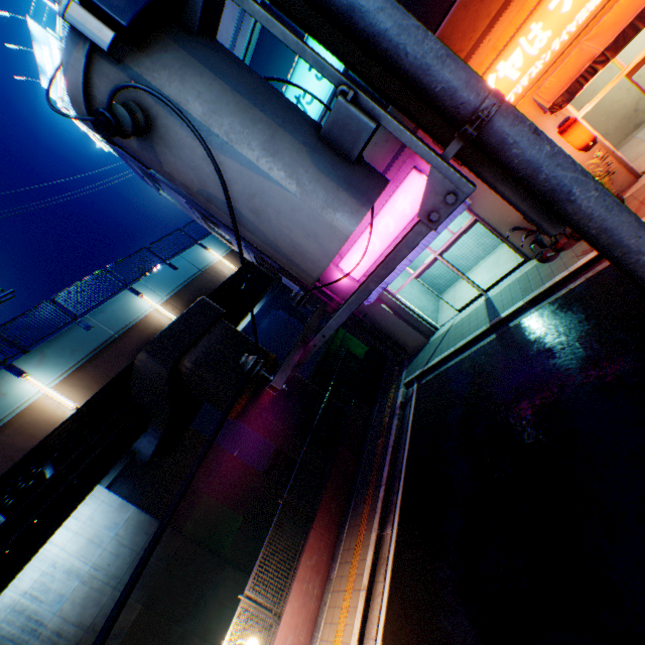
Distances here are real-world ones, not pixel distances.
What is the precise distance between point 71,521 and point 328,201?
69.0 feet

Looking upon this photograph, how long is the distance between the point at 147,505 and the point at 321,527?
1426 centimetres

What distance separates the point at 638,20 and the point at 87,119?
1075cm

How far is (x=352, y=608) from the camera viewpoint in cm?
802

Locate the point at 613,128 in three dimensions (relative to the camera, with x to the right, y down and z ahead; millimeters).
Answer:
(9600, -6406, 10648)

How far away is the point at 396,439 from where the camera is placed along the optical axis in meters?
11.4

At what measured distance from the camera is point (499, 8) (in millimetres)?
7668

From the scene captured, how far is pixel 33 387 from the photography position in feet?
34.3

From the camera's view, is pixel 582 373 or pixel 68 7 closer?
pixel 68 7

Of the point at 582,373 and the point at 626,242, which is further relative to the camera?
the point at 582,373

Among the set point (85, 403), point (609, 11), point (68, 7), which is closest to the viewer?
point (68, 7)

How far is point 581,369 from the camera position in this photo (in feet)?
22.9

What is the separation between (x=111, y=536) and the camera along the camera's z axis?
1591 centimetres

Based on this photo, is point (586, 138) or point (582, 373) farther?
point (586, 138)

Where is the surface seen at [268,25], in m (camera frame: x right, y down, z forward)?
(-0.25, -1.39, 1.51)

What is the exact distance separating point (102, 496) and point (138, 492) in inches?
114

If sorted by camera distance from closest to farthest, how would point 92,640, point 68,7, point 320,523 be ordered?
point 68,7 → point 320,523 → point 92,640

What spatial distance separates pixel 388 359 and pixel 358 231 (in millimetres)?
7091

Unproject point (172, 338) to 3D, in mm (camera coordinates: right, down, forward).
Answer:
(-6076, 634, 13094)

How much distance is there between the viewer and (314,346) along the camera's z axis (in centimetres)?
265

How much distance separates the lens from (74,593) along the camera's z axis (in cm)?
1425

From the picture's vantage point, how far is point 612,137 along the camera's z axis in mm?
10781

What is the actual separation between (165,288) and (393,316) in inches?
418
